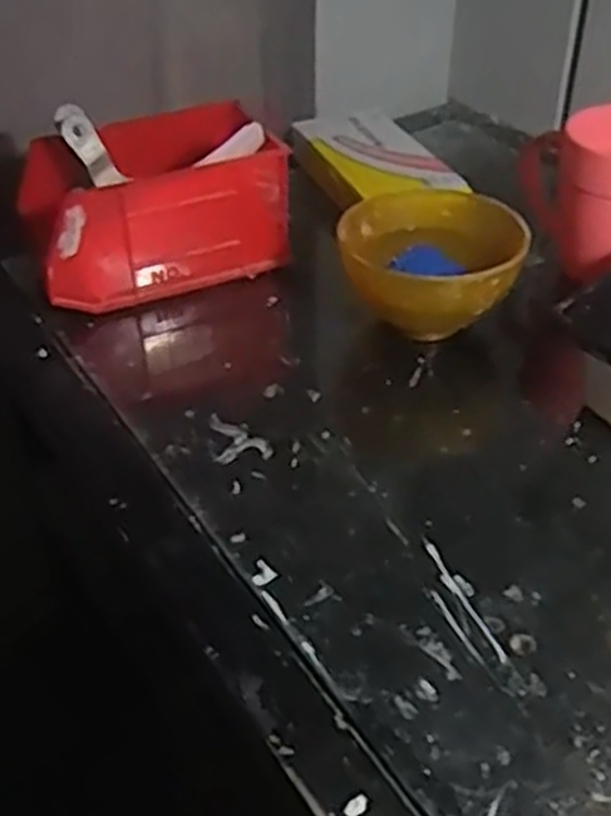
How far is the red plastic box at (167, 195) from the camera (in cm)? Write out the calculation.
Endpoints: (15, 207), (288, 207)
Real size ≈ 18.4 cm
Size in pixels = 288 - 15 = 273 px
Focal length ≈ 930 px
Distance = focal length × real size / size in pixels = 930 × 18.4 / 273 = 62.7 cm
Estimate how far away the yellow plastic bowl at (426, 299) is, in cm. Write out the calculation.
Endpoints: (336, 245), (531, 245)
Real size ≈ 12.2 cm
Size in pixels = 531 - 336 = 195 px
Distance = focal length × real size / size in pixels = 930 × 12.2 / 195 = 58.2 cm
